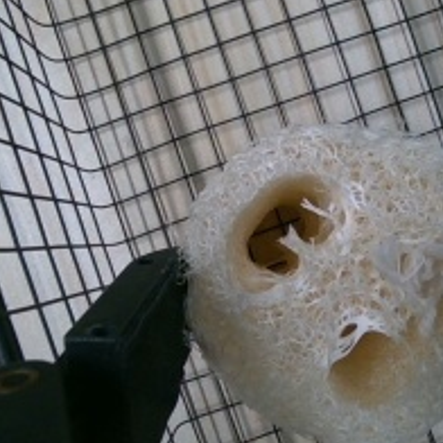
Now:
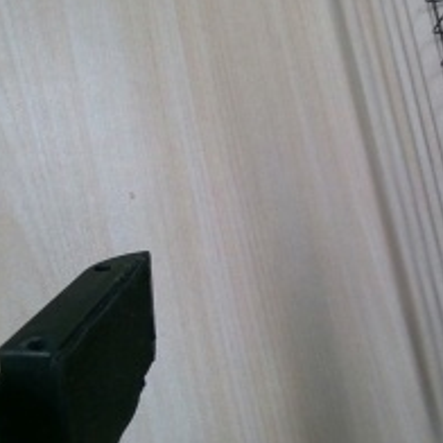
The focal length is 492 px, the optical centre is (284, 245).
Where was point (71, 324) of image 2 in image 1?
on the gripper
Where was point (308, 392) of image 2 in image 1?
out of view
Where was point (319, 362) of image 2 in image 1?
out of view
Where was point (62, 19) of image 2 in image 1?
out of view
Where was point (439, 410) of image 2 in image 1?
out of view
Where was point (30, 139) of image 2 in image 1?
out of view
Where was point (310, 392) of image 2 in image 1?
out of view
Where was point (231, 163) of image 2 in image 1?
out of view
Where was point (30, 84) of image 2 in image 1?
out of view
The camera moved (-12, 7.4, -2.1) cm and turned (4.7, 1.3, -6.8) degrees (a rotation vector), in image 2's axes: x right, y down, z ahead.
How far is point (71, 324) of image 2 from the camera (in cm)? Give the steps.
Same point in image 1: it moves with the camera, so can't triangulate
Depth by eye ≈ 7.0 cm
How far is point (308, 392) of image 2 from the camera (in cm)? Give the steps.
Same point in image 1: out of view, so can't triangulate
Depth by eye ≈ 17.9 cm
